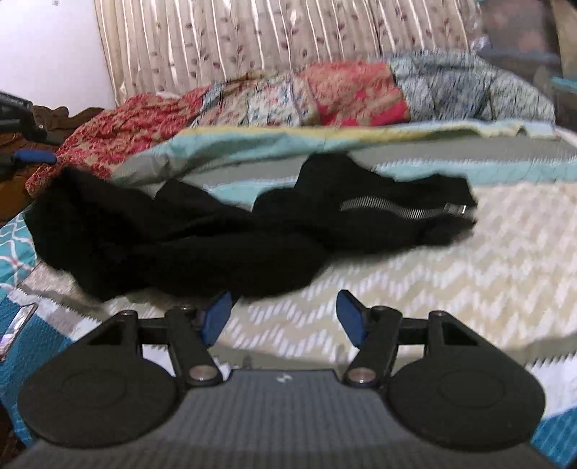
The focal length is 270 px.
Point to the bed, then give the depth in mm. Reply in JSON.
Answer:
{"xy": [469, 260], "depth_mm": 202}

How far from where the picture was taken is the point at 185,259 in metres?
0.22

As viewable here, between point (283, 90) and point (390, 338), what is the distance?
0.71 meters

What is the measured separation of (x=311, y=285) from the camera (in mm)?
253

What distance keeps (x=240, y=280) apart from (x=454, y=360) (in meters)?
0.20

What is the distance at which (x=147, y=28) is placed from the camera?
1.02 meters

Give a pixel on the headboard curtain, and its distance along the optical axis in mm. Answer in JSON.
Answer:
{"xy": [252, 40], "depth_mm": 1034}

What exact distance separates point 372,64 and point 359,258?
0.59m

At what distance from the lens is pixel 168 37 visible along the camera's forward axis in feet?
3.46

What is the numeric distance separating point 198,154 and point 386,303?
62.8cm

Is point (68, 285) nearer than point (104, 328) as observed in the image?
No

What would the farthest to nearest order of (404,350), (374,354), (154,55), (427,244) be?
(154,55), (427,244), (404,350), (374,354)

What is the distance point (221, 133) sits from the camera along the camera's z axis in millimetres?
644

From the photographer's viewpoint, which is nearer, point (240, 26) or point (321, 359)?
point (321, 359)

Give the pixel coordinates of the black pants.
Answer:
(202,238)

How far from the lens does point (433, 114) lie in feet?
1.79

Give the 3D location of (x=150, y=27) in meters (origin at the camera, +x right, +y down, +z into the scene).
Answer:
(-0.724, -1.120, 1.014)

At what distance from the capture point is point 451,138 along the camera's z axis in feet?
1.54

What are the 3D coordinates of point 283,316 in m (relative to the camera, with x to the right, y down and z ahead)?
(0.000, 0.074, 0.227)

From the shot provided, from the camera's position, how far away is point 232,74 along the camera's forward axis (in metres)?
1.14
